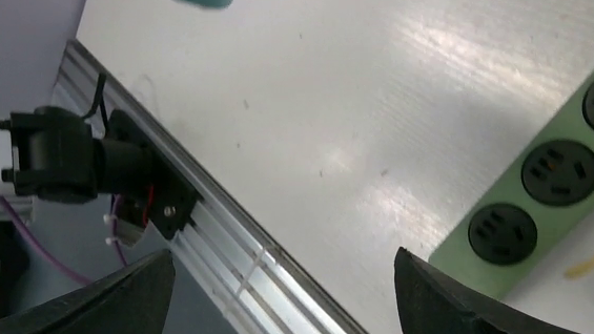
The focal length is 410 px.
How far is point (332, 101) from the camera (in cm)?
34.4
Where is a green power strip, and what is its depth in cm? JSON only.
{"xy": [454, 257], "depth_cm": 25.6}
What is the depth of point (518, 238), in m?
0.232
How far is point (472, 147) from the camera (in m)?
0.276
